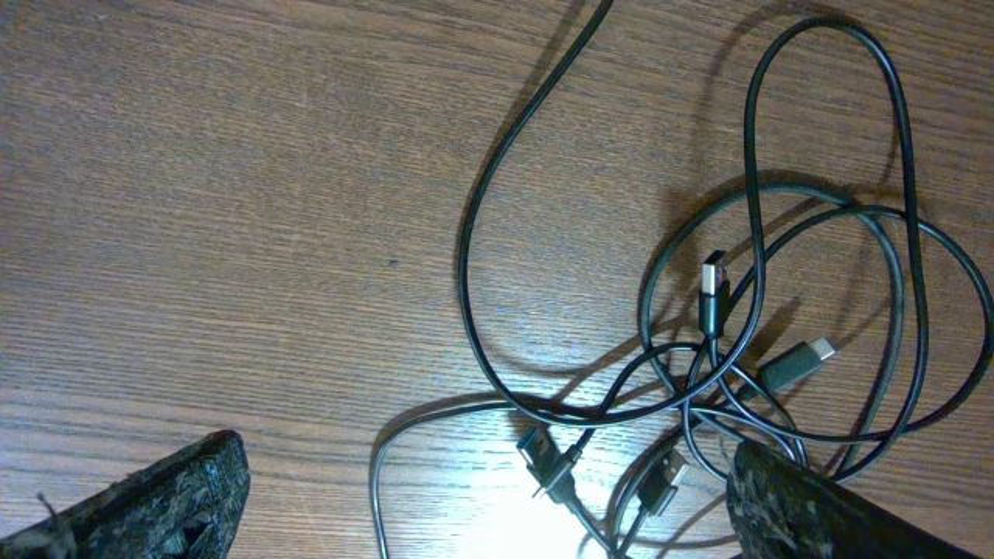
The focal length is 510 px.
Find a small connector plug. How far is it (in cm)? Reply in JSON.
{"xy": [712, 302], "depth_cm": 19.5}
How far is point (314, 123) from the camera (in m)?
0.171
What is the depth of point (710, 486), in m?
0.243
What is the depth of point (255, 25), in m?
0.160
